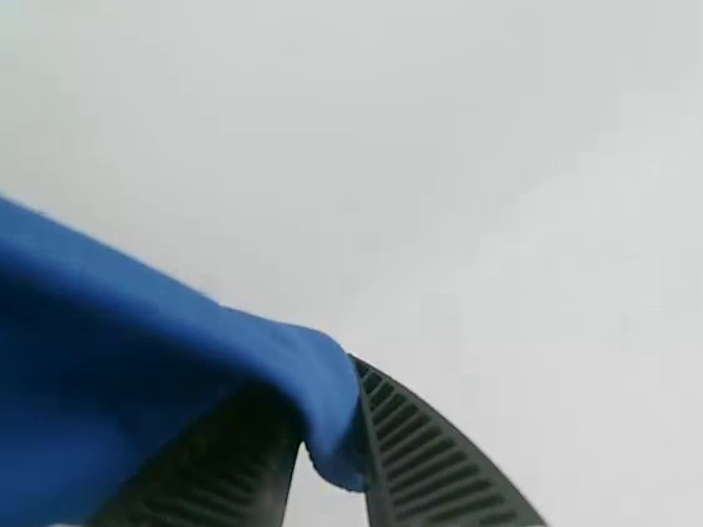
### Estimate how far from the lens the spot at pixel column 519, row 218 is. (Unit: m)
0.372

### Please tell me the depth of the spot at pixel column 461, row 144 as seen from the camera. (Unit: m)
0.376

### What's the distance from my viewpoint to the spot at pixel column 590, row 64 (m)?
0.358

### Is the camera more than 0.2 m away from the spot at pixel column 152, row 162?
Yes.

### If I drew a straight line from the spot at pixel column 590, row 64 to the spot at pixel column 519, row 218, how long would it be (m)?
0.106

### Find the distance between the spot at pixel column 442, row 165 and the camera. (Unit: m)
0.379

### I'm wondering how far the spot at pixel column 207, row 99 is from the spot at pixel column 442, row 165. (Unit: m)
0.169

